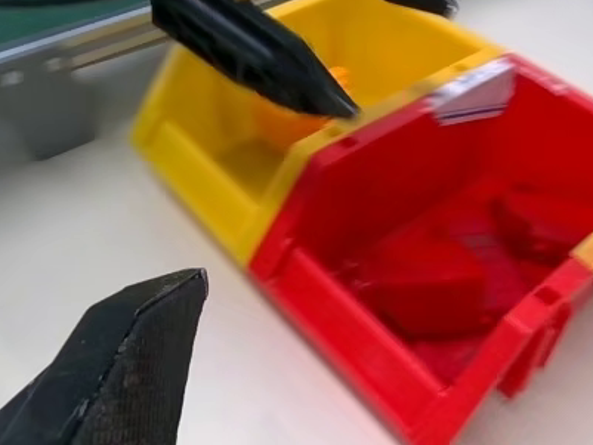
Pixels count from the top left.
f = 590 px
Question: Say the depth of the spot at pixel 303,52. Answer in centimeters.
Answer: 18.5 centimeters

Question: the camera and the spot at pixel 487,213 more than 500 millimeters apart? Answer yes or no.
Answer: no

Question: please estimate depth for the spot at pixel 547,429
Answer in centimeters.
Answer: 24.5 centimeters

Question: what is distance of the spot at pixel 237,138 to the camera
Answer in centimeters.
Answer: 36.1 centimeters

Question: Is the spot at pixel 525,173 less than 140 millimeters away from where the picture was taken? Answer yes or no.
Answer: no

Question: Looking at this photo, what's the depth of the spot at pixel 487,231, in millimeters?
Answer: 305 millimeters

